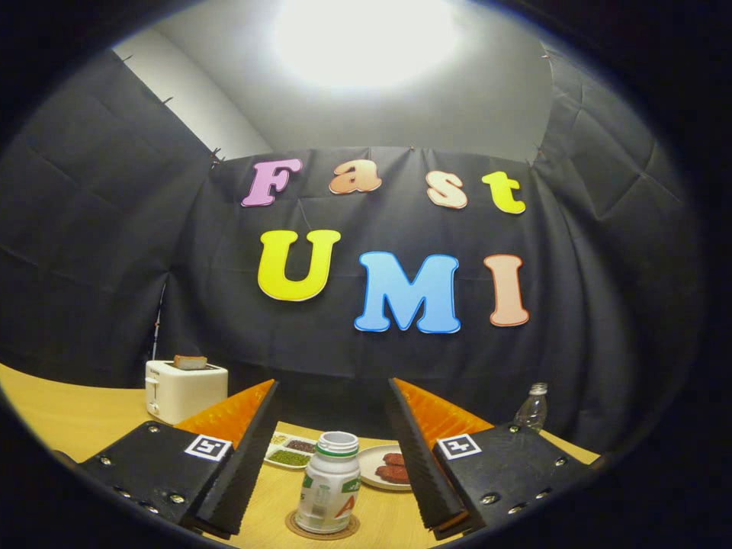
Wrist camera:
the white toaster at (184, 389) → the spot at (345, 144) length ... 84.6 in.
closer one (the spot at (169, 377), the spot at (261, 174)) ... The spot at (169, 377).
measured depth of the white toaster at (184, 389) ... 14.4 in.
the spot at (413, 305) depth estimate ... 28.8 in.
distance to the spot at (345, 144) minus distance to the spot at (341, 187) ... 37.3 in.
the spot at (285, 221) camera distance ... 34.0 in.
